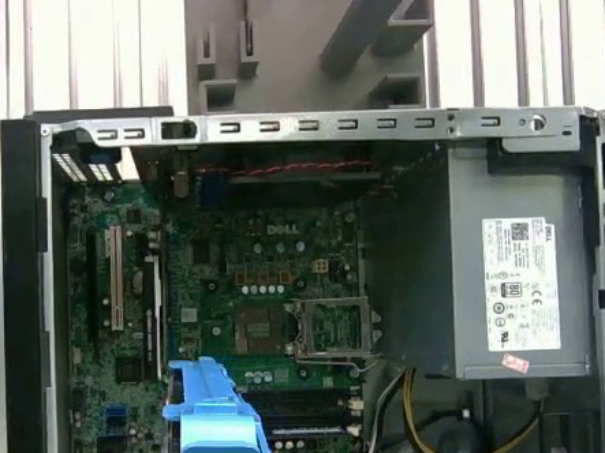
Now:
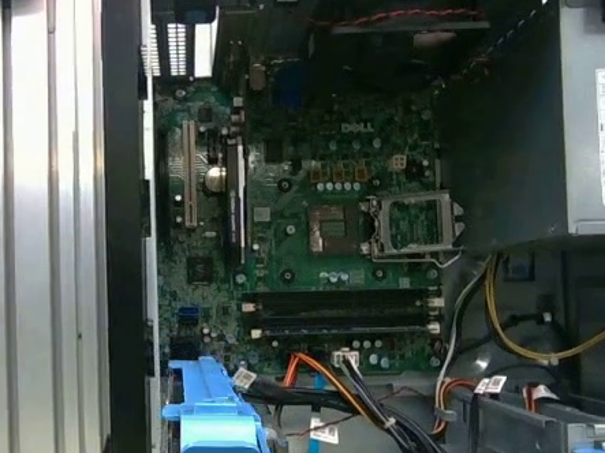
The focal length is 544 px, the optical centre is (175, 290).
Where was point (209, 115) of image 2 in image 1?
[138, 216]
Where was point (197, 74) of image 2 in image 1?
[124, 178]
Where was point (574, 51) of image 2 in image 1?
[461, 201]
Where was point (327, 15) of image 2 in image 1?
[225, 163]
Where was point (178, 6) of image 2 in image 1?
[82, 149]
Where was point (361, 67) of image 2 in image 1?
[270, 197]
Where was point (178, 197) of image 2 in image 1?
[105, 300]
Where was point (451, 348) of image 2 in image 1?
[372, 445]
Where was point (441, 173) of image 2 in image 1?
[365, 274]
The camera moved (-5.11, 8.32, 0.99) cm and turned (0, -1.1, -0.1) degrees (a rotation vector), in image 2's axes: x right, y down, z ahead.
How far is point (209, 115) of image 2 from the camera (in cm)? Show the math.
Match in image 1: (138, 216)
Lens distortion: small
Without the rotation = (138, 216) rotated by (0, 1.1, 0.1) degrees = (149, 216)
Parallax in y = 216 − 115 = 101 px
Pixels from centre = 216 − 290 = -74 px
Depth = (focal length × move down − pixels from centre × move ahead) ÷ parallax = (544 × 8.32 − (-74) × 0.99) ÷ 101 = (4526.08 − (-73.26)) ÷ 101 = 4599.34 ÷ 101 = 45.5 cm
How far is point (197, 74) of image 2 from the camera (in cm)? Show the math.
Match in image 1: (124, 178)
Lens distortion: small
Without the rotation = (124, 178) rotated by (0, 1.1, 0.1) degrees = (135, 178)
Parallax in y = 178 − 74 = 104 px
Pixels from centre = 178 − 290 = -112 px
Depth = (focal length × move down − pixels from centre × move ahead) ÷ parallax = (544 × 8.32 − (-112) × 0.99) ÷ 104 = (4526.08 − (-110.88)) ÷ 104 = 4636.96 ÷ 104 = 44.6 cm
